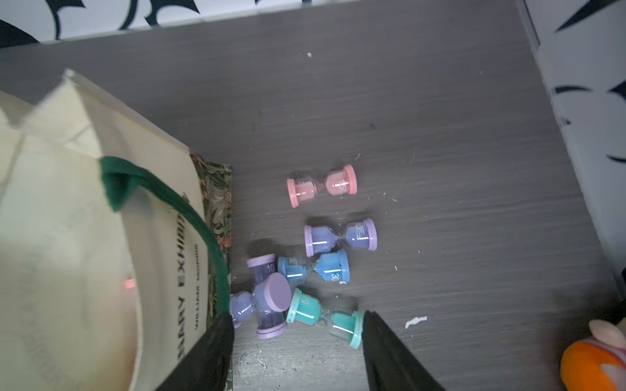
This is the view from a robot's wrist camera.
**What's the approach-axis offset to the canvas bag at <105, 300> from the fingertips? (in millimeters) Roughly is fine.**
111 mm

**What's the left-right separation from the fingertips to the canvas bag? (in millimeters) Roughly is fine.**
Left by 232 mm

**Give the straight-line distance between the purple cap at <264, 259> and the tool tip. (in millimeters) Roughly is fine.**
231 mm

